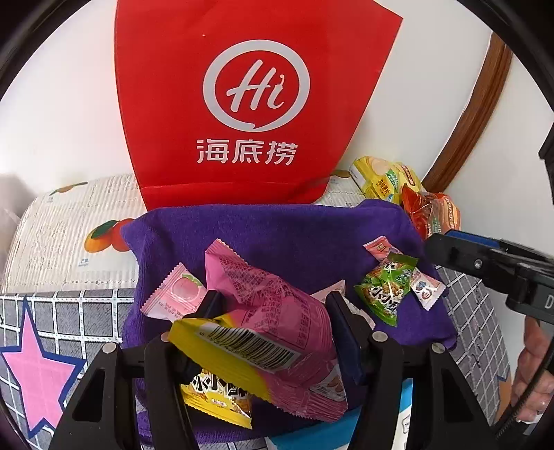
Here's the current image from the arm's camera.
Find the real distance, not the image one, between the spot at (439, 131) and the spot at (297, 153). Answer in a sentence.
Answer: Measured in 3D, the distance from the spot at (439, 131) to the spot at (297, 153) is 46.9 cm.
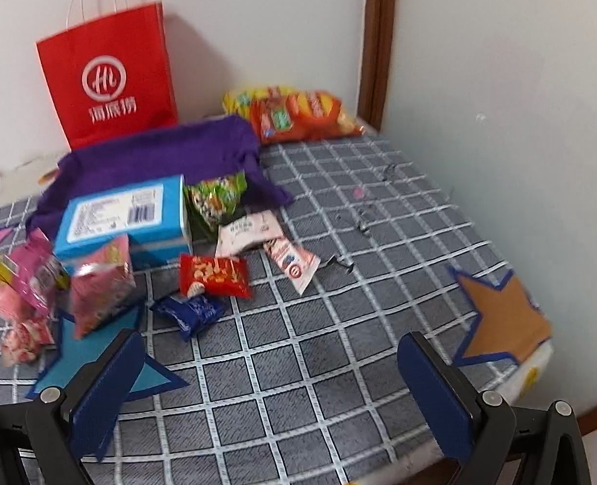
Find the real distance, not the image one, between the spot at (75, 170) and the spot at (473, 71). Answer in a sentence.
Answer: Measured in 3D, the distance from the spot at (75, 170) to the spot at (473, 71) is 73.8 cm.
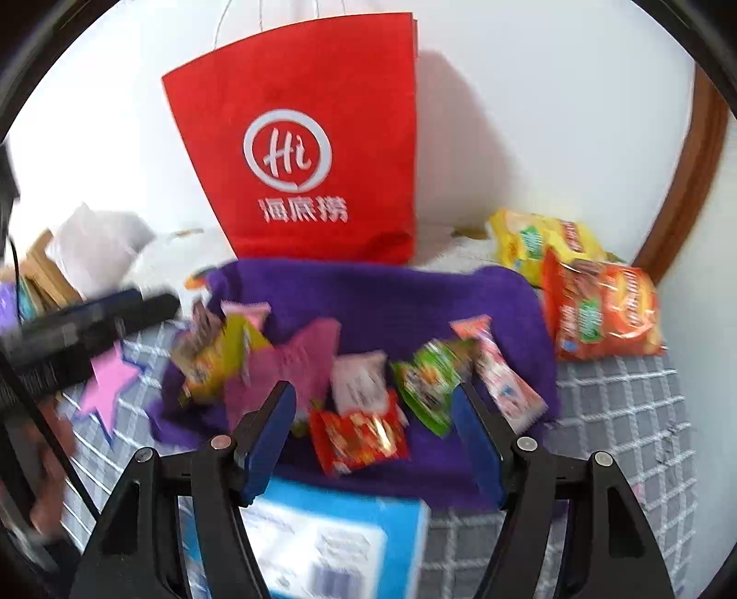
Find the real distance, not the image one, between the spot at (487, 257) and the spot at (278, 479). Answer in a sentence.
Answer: Measured in 3D, the distance from the spot at (487, 257) to the spot at (278, 479) is 33.3 cm.
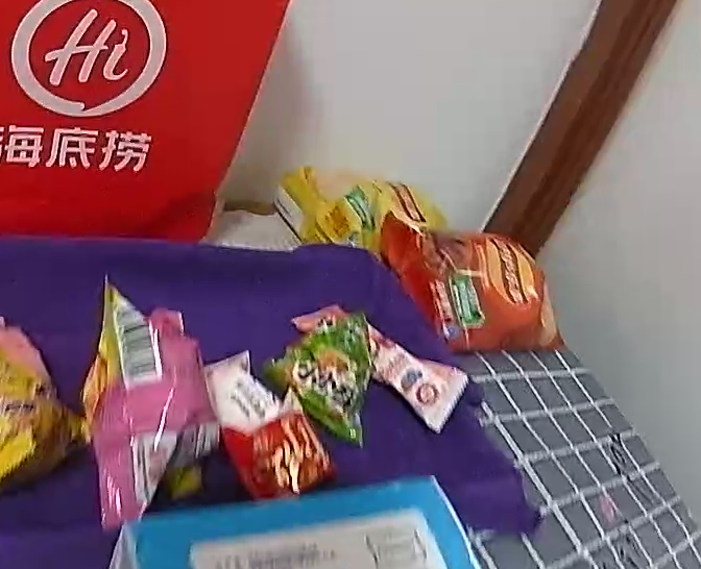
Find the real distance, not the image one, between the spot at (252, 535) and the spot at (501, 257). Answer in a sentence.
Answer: Measured in 3D, the distance from the spot at (252, 535) to the spot at (501, 257) is 39.2 cm.
